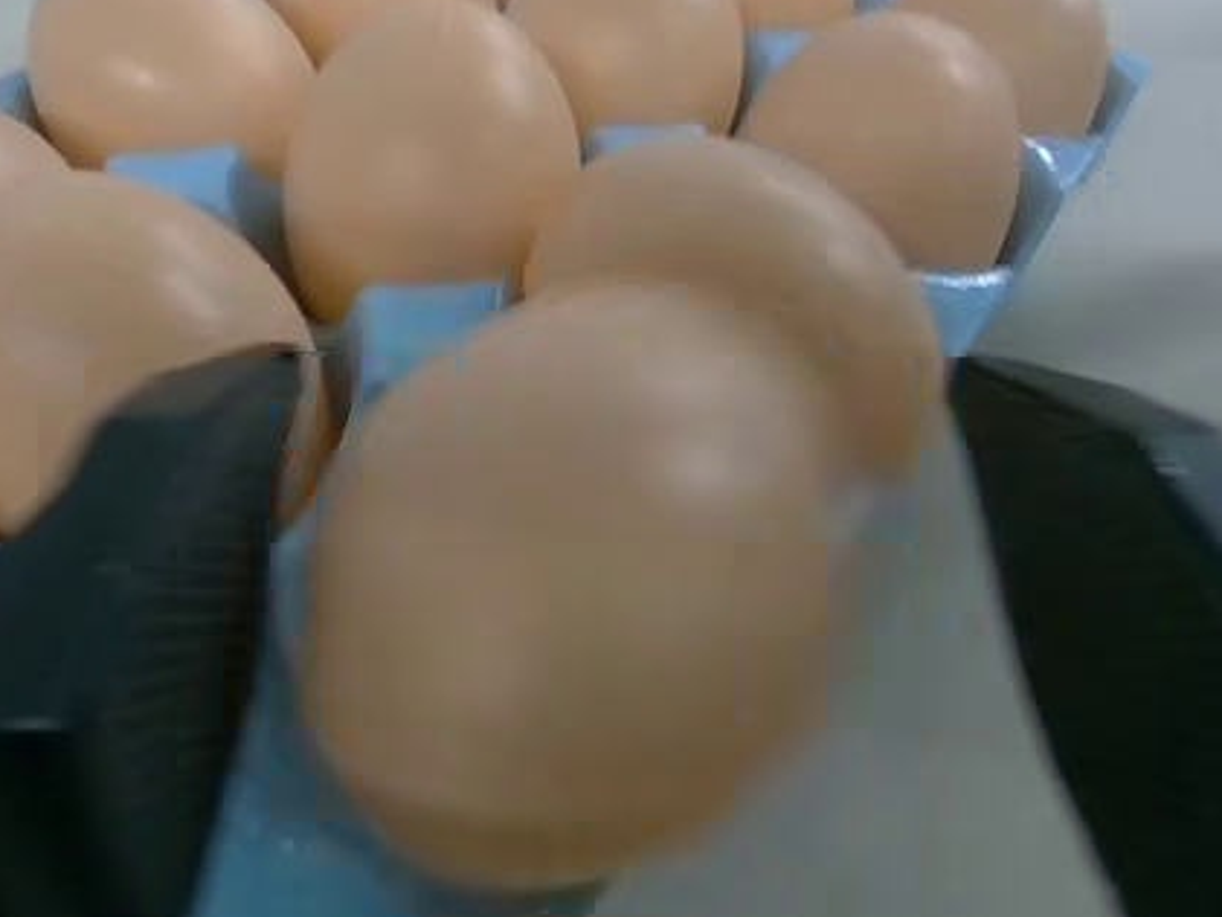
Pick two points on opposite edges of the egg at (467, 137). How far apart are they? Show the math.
True size ≈ 4.0 cm
Endpoints: (287, 182), (568, 113)
Size in the image = √((568 − 287)² + (182 − 113)²) = 289 px
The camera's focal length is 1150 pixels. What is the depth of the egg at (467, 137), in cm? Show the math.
Distance from the camera = focal length × true size / size in the image = 1150 × 4.0 / 289 = 15.9 cm
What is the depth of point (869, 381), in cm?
10.7
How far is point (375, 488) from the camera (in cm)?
8.4
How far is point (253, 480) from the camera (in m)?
0.09
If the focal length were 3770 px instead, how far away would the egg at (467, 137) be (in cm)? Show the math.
Distance from the camera = focal length × true size / size in the image = 3770 × 4.0 / 289 = 52.2 cm
